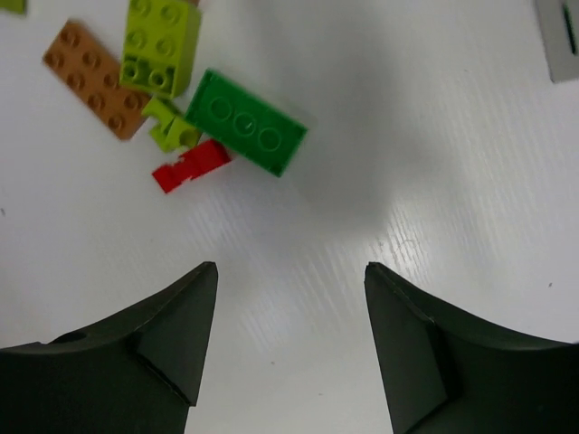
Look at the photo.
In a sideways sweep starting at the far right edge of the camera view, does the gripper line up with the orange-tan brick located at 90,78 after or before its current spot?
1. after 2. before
1
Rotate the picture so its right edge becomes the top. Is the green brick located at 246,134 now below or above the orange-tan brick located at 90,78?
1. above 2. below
1
